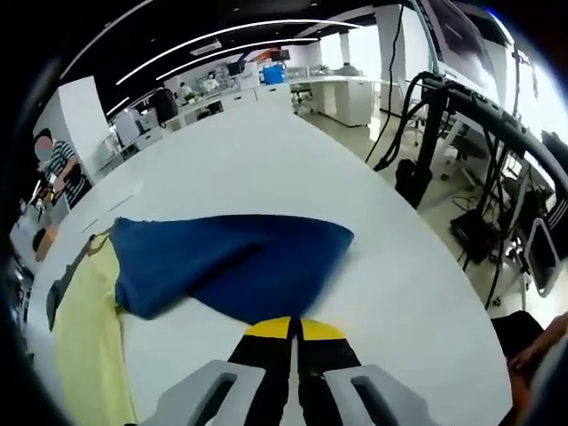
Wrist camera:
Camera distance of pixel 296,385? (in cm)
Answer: Close to 9.5 centimeters.
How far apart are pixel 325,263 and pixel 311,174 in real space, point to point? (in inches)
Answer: ~6.0 inches
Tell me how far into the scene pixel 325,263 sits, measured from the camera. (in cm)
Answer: It's roughly 14.3 centimeters from the lens.
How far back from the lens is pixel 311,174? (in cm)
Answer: 25.4 centimeters, roughly.
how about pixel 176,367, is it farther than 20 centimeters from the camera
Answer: No.
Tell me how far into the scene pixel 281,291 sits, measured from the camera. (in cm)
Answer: 13.5 centimeters.
